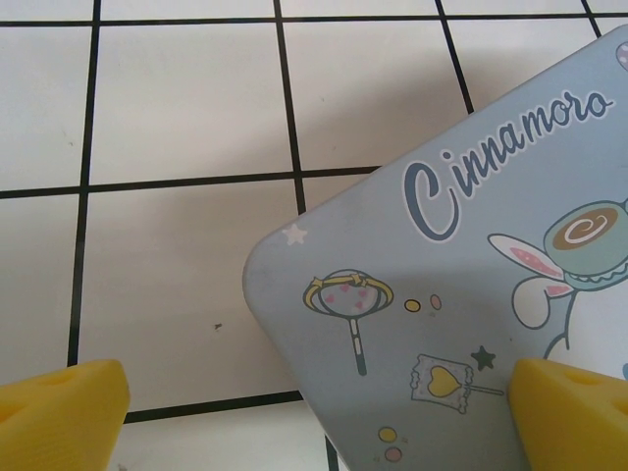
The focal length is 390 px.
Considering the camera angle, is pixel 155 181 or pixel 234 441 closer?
pixel 234 441

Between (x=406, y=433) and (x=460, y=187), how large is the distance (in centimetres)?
6.6

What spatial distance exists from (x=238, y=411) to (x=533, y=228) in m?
0.125

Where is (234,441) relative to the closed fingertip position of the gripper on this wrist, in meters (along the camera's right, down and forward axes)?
(-0.032, 0.045, 0.057)

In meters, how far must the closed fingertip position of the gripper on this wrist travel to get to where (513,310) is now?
0.053

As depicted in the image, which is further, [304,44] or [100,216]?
[304,44]

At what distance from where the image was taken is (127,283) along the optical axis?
0.166 meters

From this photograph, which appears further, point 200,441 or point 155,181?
point 155,181

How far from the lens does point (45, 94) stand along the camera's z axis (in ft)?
0.631

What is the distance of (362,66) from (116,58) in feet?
0.434

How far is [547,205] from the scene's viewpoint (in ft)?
0.360

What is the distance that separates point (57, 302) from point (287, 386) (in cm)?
10.3

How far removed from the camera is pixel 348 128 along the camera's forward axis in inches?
7.96

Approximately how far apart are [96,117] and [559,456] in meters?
0.220

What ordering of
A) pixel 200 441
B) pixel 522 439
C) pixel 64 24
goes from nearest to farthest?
pixel 522 439 < pixel 200 441 < pixel 64 24

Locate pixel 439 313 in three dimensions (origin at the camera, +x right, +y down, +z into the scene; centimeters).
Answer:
(3.1, 1.9, 9.5)

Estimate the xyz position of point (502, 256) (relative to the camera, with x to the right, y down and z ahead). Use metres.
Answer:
(0.051, 0.005, 0.104)

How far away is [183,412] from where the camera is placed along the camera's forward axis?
0.152 m

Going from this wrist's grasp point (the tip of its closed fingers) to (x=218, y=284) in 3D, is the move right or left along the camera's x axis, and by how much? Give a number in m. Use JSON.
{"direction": "left", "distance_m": 0.042}

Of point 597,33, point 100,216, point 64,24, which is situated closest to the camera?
point 100,216

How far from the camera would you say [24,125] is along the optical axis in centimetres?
18.6

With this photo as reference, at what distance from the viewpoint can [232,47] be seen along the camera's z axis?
8.36 inches

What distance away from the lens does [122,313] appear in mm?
162

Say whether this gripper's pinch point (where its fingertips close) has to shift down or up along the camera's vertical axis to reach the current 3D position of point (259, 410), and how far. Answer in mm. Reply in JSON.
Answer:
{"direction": "down", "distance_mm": 35}

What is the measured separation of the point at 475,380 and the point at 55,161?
19.6 centimetres

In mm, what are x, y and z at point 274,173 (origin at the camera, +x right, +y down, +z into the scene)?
(-18, -31, 190)

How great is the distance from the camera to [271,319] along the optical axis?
0.091 m
